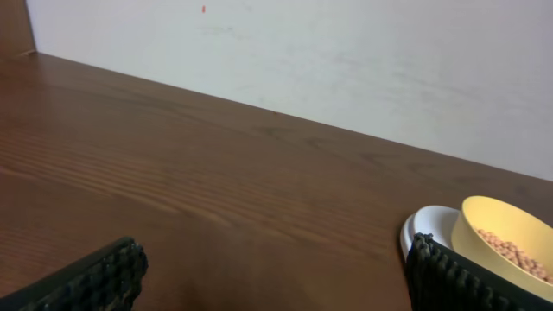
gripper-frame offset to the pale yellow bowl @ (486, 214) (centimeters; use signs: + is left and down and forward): (-25.2, 14.0, 20.1)
